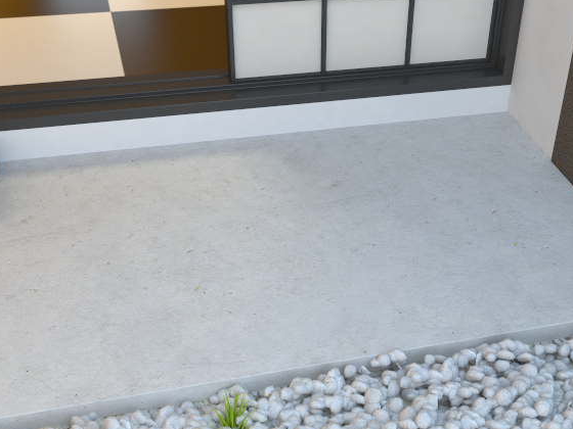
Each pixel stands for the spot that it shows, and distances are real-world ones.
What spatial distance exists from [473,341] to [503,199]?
680 mm

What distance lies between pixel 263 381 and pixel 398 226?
730 mm

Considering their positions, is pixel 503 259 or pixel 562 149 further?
pixel 562 149

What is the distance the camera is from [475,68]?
3221 millimetres

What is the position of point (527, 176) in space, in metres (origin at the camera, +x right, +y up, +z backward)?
(0.77, 0.12, -2.88)

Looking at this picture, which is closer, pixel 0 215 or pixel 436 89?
pixel 0 215

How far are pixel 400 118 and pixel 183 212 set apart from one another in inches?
35.8

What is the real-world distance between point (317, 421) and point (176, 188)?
1041 mm

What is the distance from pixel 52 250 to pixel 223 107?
78 centimetres

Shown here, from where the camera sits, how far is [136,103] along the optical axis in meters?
2.97

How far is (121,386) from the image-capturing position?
2087 mm

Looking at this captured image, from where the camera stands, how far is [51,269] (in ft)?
8.10

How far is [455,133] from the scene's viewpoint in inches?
123

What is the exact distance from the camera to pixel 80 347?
220 cm

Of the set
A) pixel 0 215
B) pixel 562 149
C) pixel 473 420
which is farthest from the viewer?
pixel 562 149

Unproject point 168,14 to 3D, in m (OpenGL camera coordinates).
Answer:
(-0.45, 0.76, -3.62)

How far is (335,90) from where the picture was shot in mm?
3066

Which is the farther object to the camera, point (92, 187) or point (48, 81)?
point (48, 81)

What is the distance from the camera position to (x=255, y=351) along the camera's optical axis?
7.15 ft

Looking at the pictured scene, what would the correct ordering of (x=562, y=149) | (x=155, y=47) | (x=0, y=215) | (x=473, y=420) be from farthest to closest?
(x=155, y=47) > (x=562, y=149) > (x=0, y=215) > (x=473, y=420)

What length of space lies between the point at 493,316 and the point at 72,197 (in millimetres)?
1297

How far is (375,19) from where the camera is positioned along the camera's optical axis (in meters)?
3.08

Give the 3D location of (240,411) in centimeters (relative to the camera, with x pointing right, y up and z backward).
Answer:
(-10, -44, -200)
